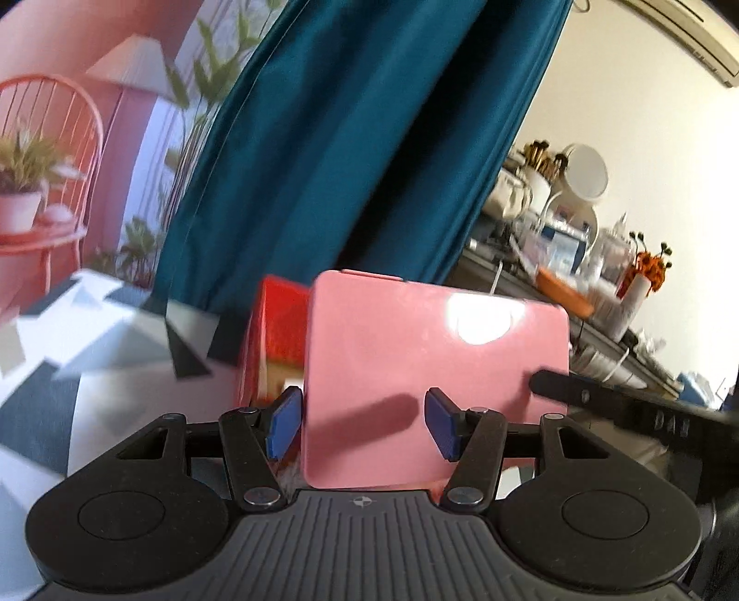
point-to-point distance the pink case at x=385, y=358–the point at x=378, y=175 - 35.6 centimeters
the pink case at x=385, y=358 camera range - 13.8 centimeters
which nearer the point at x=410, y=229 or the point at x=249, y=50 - The point at x=410, y=229
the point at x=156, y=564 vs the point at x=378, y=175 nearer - The point at x=156, y=564
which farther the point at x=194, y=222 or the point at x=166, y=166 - The point at x=166, y=166
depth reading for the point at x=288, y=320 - 44.7 centimeters
